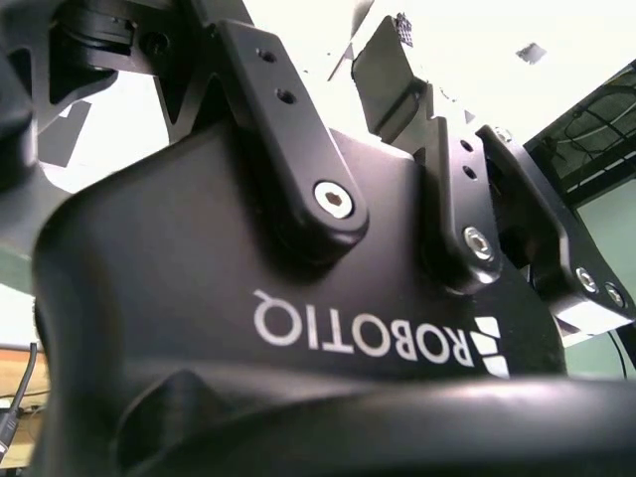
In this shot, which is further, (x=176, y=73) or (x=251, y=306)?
(x=176, y=73)

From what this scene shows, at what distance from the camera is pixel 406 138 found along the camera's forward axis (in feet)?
0.431

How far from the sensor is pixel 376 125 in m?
0.147

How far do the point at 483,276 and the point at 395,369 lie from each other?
30 millimetres

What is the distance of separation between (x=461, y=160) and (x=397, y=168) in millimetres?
19

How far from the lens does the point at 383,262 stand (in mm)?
82

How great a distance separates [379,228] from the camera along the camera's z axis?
0.087 meters

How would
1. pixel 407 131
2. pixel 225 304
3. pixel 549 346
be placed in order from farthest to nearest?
1. pixel 407 131
2. pixel 549 346
3. pixel 225 304

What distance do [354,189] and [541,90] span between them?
0.132 meters

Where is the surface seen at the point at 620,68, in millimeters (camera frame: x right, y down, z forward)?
(120, -67, 154)

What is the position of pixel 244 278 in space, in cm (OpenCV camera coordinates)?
(-1.2, 0.7, 6.7)

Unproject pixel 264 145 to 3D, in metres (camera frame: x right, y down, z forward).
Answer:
(-0.010, -0.018, 0.077)

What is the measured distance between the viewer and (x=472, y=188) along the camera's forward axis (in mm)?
100

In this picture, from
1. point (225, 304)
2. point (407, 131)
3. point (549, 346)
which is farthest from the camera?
point (407, 131)

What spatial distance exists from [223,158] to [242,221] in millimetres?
15

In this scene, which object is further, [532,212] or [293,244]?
[532,212]

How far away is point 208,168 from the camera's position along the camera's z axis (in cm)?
7.6

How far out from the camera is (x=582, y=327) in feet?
0.371

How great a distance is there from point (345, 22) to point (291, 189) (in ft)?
0.330

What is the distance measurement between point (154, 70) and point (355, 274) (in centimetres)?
8.9

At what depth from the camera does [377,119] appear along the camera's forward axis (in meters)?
0.147

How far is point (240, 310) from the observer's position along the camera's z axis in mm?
64
